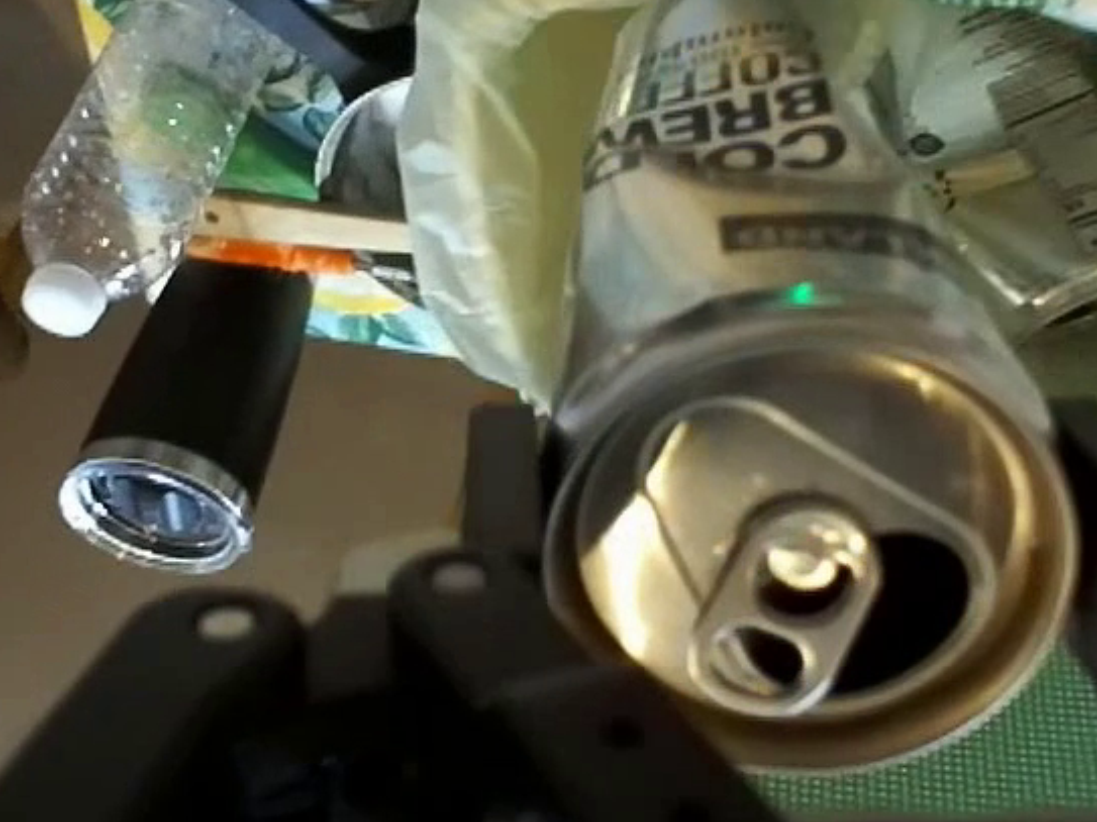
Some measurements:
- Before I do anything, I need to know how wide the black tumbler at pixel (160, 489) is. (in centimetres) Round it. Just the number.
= 8
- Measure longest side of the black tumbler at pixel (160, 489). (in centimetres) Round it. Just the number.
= 15
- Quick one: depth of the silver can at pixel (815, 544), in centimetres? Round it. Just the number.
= 14
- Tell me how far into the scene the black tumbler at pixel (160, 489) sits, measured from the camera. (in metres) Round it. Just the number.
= 0.68
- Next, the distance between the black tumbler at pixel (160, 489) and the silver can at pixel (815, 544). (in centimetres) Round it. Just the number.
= 58
